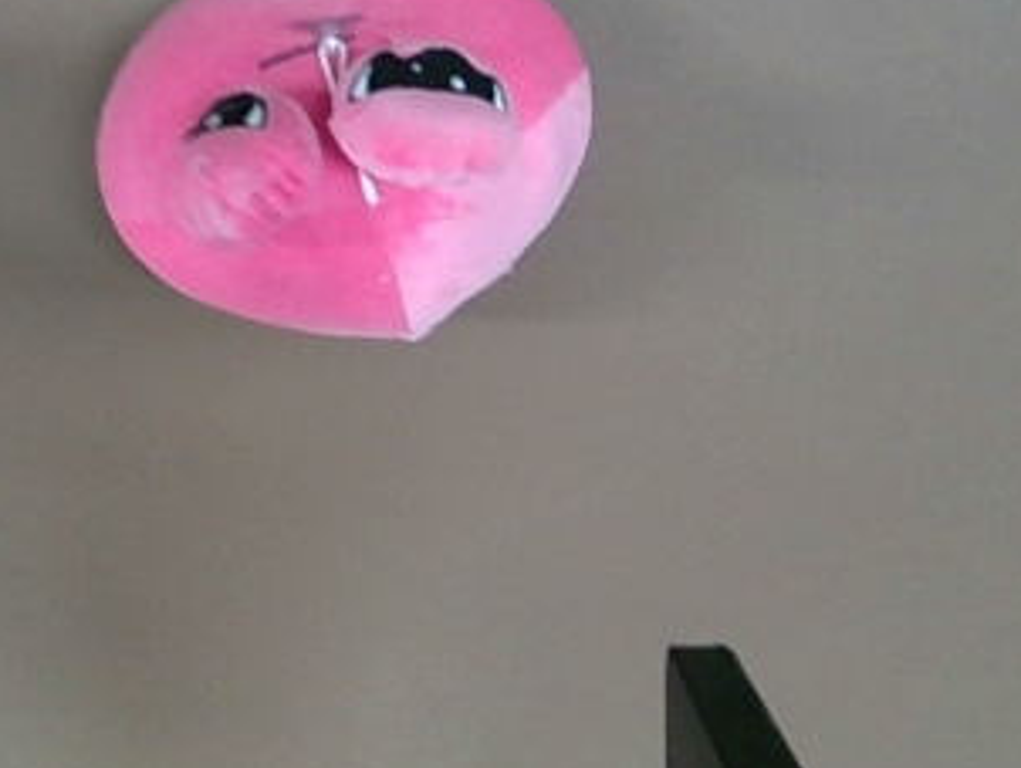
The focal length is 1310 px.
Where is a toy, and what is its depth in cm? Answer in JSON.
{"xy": [343, 133], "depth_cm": 39.7}
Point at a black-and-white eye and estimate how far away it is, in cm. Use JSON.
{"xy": [397, 72], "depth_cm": 40.6}
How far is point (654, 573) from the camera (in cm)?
61.3
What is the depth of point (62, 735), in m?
0.654
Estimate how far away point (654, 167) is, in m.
0.567
